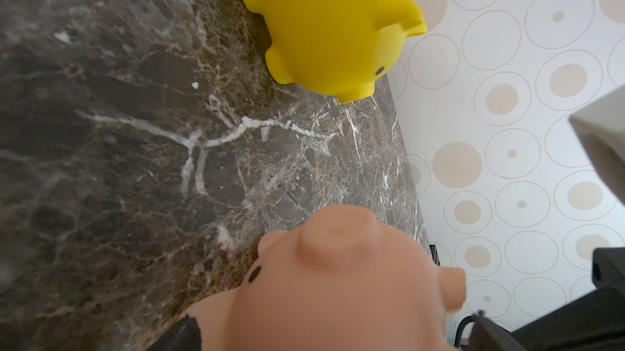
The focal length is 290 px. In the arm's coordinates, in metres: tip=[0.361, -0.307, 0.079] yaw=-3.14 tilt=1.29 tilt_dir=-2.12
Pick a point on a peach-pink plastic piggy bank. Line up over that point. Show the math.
Peach-pink plastic piggy bank: at (326, 346)
Going straight down, the gripper lands at: (332, 331)
Error right in the image ≈ -0.009 m
Error up in the image ≈ -0.004 m
Image right, in the arm's axes = (cos(yaw), sin(yaw)) = (cos(-3.14), sin(-3.14)) = (-1.000, -0.002)
Image up, in the arm's axes = (-sin(yaw), cos(yaw)) = (0.002, -1.000)
Move = error right × image right + error up × image up = -0.009 × (-1.000, -0.002) + (-0.004) × (0.002, -1.000) = (0.009, 0.004) m
Goal = tip + move = (0.361, -0.307) + (0.009, 0.004) = (0.370, -0.303) m
Distance to move = √(0.009² + 0.004²) = 0.010 m
Lined up to begin with (within 0.02 m)? 0.010 < 0.02, so yes
